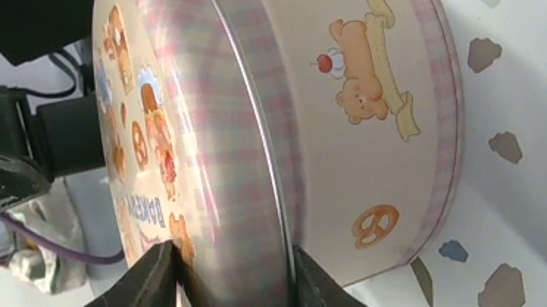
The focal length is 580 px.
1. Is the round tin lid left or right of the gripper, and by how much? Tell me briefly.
Approximately 0.8 centimeters to the left.
